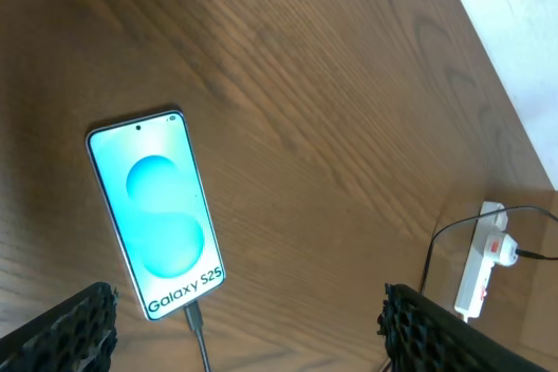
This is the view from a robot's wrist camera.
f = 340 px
### How far from the tips of my gripper is the phone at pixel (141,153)? Reply in plain English.
I estimate 16.5 centimetres.

